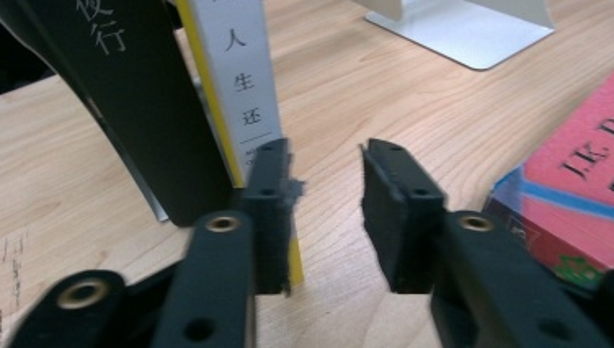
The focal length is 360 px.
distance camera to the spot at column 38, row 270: 19cm
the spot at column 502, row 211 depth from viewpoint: 13cm
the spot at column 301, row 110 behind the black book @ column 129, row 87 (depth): 12cm
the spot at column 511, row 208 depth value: 12cm
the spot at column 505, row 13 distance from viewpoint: 31cm
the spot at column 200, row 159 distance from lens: 17cm
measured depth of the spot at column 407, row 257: 8cm
